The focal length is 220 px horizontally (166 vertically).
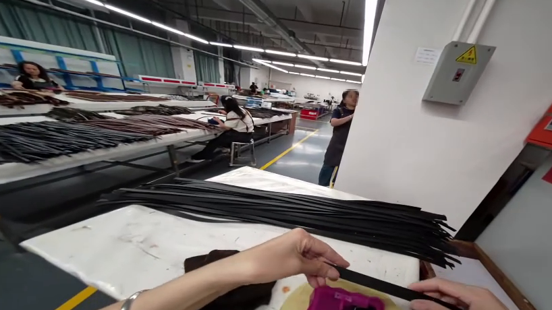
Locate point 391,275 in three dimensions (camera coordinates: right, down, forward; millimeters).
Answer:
(238, 339, 381)

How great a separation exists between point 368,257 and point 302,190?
390mm

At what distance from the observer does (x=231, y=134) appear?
10.003 ft

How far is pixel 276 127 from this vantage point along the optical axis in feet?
17.871

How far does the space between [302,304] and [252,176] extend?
62.4 centimetres

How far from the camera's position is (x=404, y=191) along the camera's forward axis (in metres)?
1.055

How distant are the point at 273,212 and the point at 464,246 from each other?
1.188m

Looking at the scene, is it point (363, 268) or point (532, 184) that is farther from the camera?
point (532, 184)

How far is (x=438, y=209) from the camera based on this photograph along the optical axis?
1024mm

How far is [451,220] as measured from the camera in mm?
1018

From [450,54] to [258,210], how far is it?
3.138 feet

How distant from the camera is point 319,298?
277 mm

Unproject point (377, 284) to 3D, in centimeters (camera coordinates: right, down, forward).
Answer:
(11.7, 20.6, 21.6)

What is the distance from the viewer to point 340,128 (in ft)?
7.246

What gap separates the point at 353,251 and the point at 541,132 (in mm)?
1047

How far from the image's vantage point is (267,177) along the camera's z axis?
0.869 meters

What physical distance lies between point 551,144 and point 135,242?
4.672ft

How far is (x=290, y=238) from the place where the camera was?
0.240 meters

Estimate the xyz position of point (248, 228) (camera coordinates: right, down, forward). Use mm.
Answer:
(-67, 243, 548)
